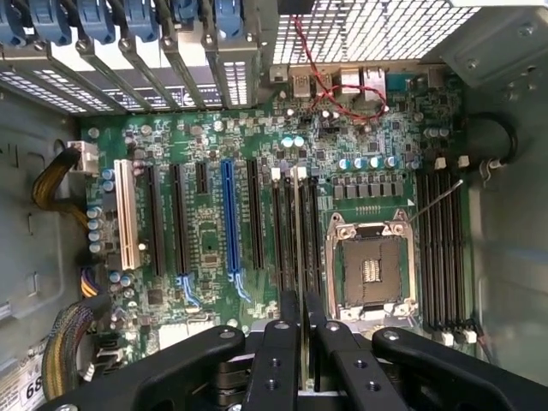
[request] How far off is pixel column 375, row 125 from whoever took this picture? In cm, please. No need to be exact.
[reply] 29
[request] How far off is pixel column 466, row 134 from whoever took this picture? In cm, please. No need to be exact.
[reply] 29
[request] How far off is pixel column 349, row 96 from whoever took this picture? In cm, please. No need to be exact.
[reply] 27
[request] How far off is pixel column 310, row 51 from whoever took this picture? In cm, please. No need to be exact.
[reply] 23
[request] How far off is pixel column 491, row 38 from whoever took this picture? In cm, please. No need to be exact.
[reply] 19
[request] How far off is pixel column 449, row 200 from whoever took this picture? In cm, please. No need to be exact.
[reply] 29
